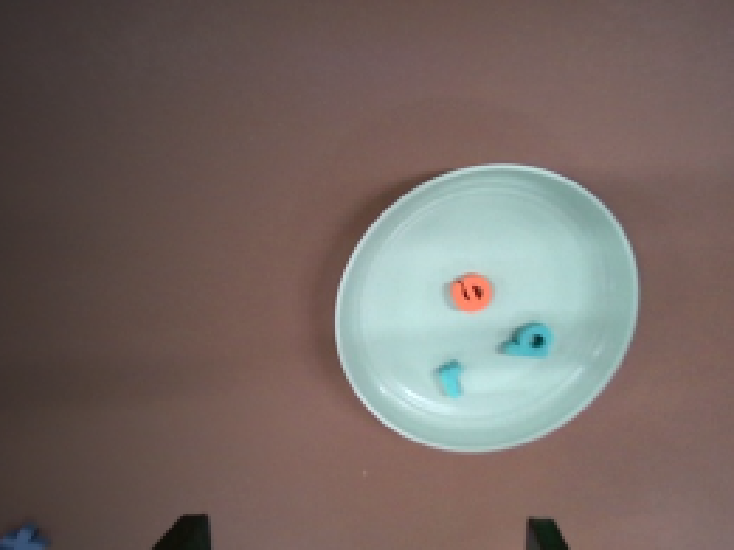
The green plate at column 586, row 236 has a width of 0.198m.
